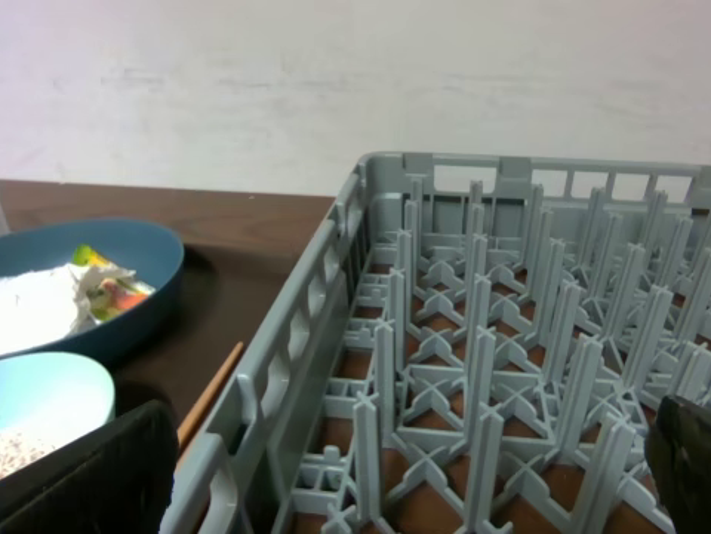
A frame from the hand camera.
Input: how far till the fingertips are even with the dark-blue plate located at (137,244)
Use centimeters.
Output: 33.7
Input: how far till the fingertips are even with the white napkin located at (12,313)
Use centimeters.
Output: 23.0
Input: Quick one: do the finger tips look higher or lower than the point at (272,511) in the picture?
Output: higher
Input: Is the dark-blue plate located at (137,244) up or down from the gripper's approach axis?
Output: down
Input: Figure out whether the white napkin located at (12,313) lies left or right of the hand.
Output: left
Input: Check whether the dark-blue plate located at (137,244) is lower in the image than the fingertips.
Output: no
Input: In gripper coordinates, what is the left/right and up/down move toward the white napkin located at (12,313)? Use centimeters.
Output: 29.0 to the left, then 10.7 down
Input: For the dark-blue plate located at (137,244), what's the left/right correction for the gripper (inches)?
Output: 9.8 to the left
